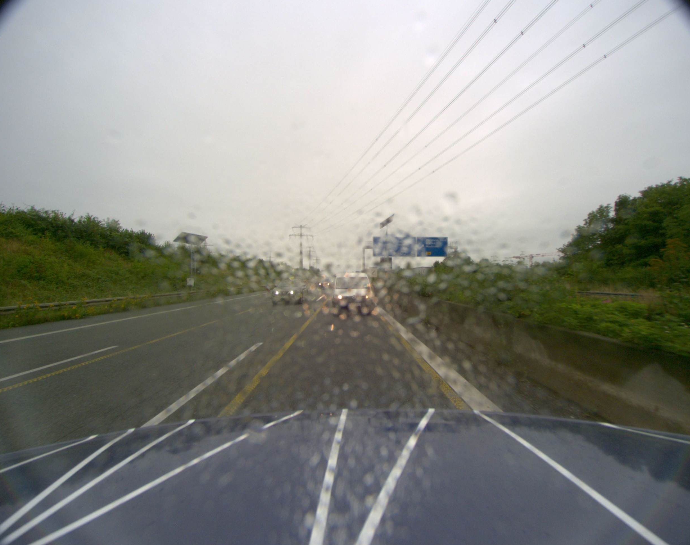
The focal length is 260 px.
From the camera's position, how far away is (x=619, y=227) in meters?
28.6

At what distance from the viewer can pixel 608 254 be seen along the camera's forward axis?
30020mm

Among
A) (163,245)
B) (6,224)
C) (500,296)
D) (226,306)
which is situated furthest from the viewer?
(163,245)

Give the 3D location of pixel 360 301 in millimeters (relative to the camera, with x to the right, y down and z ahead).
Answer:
(618, 1185, 10348)

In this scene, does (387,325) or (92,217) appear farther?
(92,217)

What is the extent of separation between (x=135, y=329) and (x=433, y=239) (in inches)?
2121

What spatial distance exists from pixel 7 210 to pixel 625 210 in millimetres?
58688

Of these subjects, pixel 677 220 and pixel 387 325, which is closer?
pixel 387 325

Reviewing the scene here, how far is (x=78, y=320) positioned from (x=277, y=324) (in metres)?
9.50

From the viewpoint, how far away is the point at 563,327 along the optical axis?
3.59 m

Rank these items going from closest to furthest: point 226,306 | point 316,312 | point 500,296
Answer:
point 500,296 → point 316,312 → point 226,306

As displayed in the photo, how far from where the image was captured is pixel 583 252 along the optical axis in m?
33.6

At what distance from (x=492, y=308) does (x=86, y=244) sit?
1205 inches

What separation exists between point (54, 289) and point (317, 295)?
55.8 feet

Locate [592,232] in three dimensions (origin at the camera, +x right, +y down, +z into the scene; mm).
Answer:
(33179, -5374, 34501)

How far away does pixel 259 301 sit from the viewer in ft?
65.4

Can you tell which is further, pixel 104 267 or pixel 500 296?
pixel 104 267

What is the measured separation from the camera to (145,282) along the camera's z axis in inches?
830

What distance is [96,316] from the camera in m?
12.7

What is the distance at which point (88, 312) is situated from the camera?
11768 millimetres

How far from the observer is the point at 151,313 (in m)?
13.8

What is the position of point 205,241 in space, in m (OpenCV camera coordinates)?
(-14.29, -3.16, 26.23)

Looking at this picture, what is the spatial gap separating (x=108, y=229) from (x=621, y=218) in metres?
56.2
